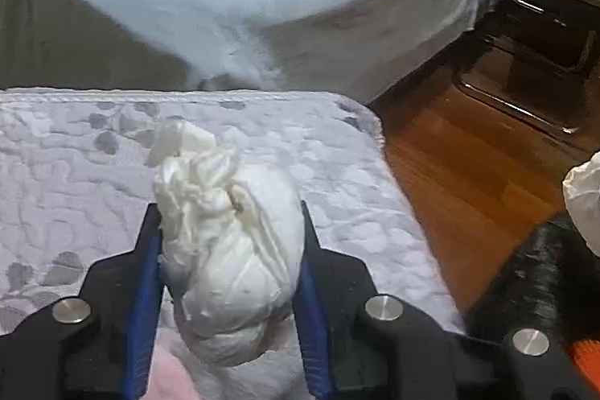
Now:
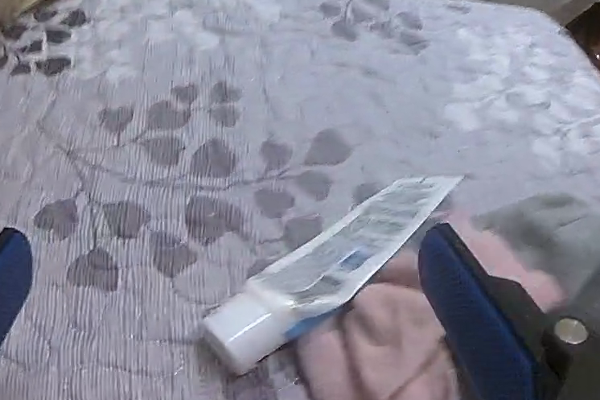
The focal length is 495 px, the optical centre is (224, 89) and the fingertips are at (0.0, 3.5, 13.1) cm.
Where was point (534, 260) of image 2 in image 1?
[212, 387]
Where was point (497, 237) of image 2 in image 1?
[179, 362]
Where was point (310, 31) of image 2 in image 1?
[75, 146]
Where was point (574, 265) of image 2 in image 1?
[244, 398]
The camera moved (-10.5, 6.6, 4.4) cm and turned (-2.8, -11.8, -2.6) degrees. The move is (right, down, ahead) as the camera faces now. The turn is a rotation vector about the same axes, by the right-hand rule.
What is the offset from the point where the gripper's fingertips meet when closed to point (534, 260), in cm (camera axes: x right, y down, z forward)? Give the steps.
In image 1: (212, 387)
Lens distortion: too large to triangulate
Depth: about 17.7 cm
Right of the camera: about 13.7 cm
Down from the camera: about 7.5 cm
From the fingertips = (right, down, depth) - fingertips = (13.7, 7.5, 17.7) - (0.0, 3.5, 13.1) = (13.7, 4.0, 4.6) cm
Between the fingers? no
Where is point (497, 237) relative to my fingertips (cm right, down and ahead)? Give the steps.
In image 1: (179, 362)
Lens distortion: too large to triangulate
Depth: about 19.4 cm
Right of the camera: about 12.5 cm
Down from the camera: about 6.7 cm
From the fingertips = (right, down, depth) - fingertips = (12.5, 6.7, 19.4) - (0.0, 3.5, 13.1) = (12.5, 3.2, 6.3) cm
Between the fingers? no
